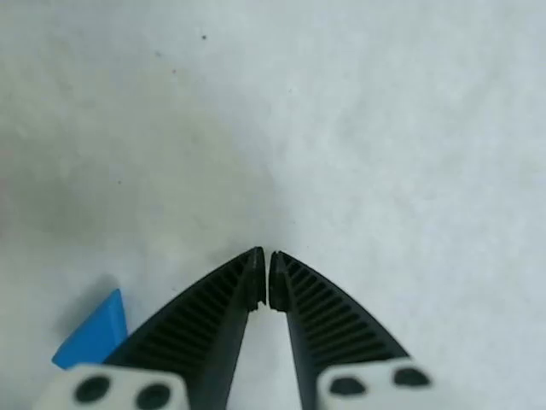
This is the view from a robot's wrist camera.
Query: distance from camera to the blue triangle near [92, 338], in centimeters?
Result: 12.7 cm
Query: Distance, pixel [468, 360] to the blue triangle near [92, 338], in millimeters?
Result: 129 mm
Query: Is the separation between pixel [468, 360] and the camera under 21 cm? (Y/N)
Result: Y
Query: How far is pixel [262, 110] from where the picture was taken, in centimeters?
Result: 11.0 cm
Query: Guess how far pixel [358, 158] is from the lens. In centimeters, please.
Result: 11.4 cm
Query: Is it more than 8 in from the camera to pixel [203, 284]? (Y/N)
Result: N
